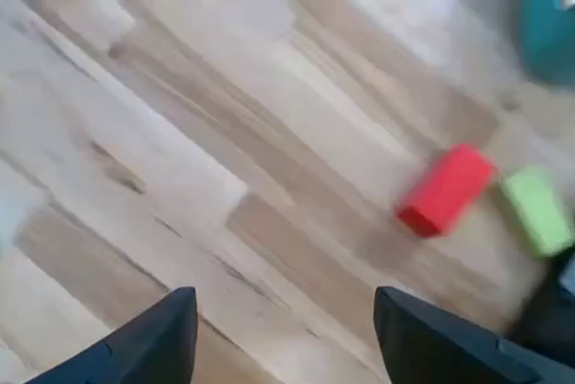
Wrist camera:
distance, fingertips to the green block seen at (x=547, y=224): 265 millimeters
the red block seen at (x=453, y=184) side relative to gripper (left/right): right
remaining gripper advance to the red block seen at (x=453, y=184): 171 millimeters
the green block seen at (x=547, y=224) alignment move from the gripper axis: 193 millimeters to the right; 40 millimeters down
